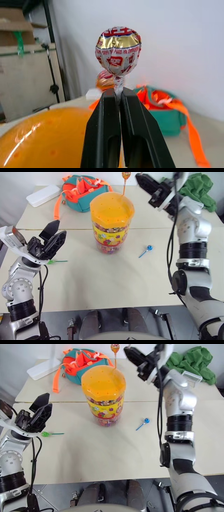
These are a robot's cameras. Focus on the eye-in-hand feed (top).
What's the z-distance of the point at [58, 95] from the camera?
1.065 meters
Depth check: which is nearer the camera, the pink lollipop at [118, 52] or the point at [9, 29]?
the pink lollipop at [118, 52]
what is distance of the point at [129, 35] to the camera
0.082 meters
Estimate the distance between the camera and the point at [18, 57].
0.878 meters
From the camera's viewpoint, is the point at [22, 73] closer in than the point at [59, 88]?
yes
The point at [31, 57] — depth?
0.914 meters
